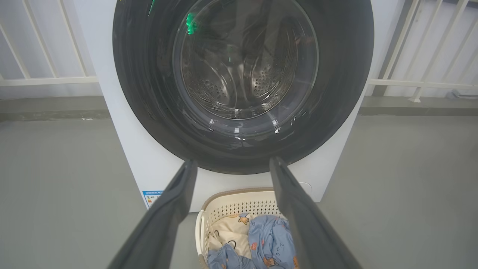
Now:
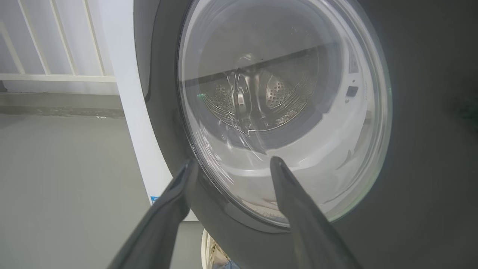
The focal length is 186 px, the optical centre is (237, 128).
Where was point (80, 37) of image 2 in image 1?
[58, 38]
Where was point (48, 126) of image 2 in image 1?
[32, 132]
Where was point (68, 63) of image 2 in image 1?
[47, 66]
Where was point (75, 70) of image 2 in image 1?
[55, 72]
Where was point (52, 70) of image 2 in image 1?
[31, 74]
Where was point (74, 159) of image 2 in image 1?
[62, 163]
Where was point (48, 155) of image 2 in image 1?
[35, 161]
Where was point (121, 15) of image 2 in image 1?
[98, 13]
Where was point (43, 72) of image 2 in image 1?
[22, 77]
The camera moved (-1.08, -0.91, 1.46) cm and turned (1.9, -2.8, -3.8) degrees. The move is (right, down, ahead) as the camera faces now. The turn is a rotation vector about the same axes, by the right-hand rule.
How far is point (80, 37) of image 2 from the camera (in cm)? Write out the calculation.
Match in image 1: (58, 38)
Lens distortion: too large to triangulate
Estimated depth ~ 98.0 cm
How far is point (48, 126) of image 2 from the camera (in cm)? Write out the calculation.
Match in image 1: (32, 132)
Lens distortion: too large to triangulate
Estimated depth ~ 103.3 cm
